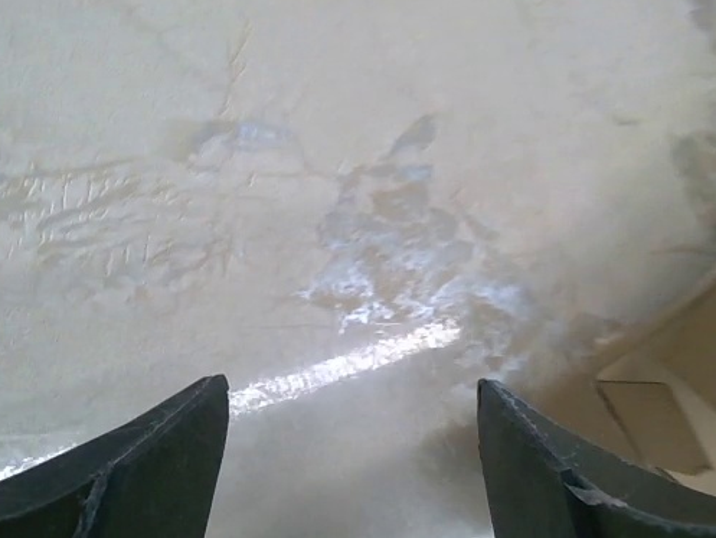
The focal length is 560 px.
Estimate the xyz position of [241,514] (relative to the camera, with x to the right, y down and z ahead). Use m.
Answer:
(-0.042, 0.087, 0.197)

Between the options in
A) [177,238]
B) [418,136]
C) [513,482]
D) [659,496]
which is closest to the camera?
[659,496]

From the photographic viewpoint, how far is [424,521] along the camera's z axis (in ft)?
0.693

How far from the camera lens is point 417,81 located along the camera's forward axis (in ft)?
0.951

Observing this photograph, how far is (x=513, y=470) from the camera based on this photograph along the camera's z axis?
0.355 ft

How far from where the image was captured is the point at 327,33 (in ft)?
0.939

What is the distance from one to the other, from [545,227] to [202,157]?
16.5 centimetres

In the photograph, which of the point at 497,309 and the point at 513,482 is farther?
the point at 497,309

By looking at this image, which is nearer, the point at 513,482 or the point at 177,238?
the point at 513,482

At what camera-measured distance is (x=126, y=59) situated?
253 millimetres

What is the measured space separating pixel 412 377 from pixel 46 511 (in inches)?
6.87

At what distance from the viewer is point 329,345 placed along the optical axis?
22.8 centimetres

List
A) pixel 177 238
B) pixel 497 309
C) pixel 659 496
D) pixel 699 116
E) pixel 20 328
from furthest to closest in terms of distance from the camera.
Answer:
pixel 699 116
pixel 497 309
pixel 177 238
pixel 20 328
pixel 659 496

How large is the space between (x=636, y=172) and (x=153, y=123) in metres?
0.248

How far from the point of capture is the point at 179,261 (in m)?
0.226

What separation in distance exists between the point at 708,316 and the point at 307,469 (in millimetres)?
149

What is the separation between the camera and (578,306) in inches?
10.42

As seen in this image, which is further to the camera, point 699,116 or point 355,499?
point 699,116

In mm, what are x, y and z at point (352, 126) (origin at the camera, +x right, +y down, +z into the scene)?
(-3, -67, 270)

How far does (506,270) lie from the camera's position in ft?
0.859

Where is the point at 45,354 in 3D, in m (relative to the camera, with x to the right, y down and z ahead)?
(-0.111, 0.030, 0.202)

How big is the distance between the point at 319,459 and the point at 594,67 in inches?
10.66

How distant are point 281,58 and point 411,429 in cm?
18.1
